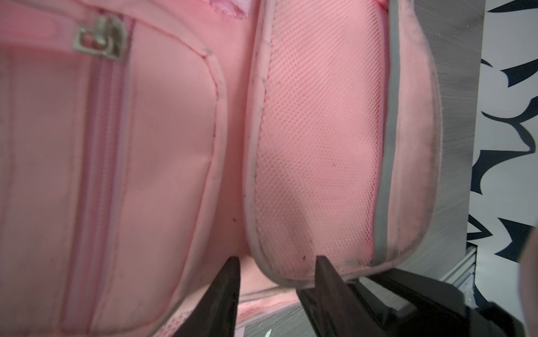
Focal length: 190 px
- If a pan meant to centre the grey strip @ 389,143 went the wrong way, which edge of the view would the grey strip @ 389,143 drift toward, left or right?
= right
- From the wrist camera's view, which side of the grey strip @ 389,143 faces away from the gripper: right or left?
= right
